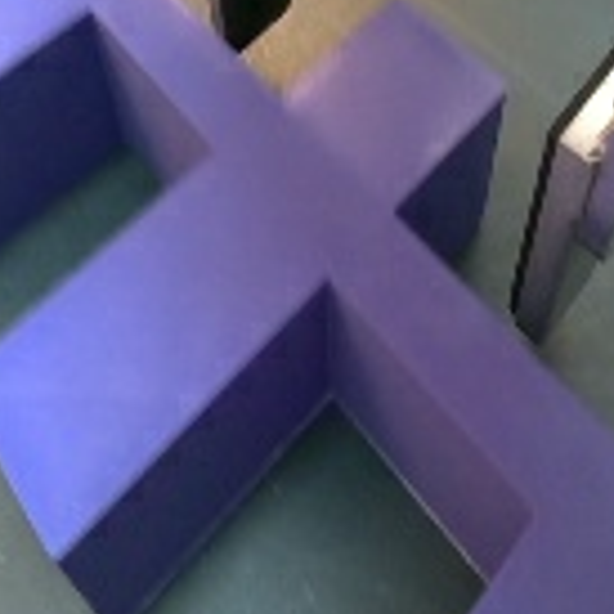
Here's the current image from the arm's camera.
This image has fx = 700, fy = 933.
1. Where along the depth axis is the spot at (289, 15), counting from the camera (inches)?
7.5
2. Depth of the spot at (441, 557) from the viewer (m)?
0.125
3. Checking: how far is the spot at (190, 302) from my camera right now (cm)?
11.5
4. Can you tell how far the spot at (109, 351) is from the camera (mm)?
112
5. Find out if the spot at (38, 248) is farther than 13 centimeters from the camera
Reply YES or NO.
YES
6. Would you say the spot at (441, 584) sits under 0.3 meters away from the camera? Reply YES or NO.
YES
